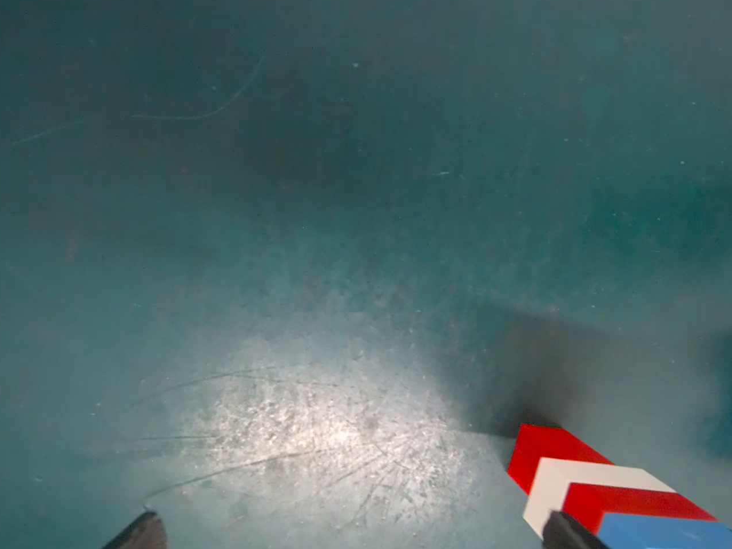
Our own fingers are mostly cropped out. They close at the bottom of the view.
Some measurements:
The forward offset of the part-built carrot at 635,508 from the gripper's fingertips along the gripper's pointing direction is 4.8 centimetres.
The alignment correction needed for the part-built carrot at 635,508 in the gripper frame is 11.7 centimetres to the right and 4.7 centimetres down.
